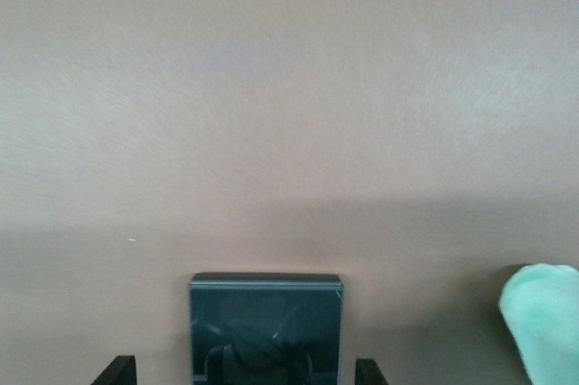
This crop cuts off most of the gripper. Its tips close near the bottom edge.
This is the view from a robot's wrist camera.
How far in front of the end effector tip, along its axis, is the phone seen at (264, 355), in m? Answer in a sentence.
Only counting the approach direction, the phone seen at (264, 355) is forward of the fingertip plane by 0.016 m.
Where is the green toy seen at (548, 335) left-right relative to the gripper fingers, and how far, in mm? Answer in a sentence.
To line the gripper up with the green toy seen at (548, 335), it needs to move 125 mm to the right.
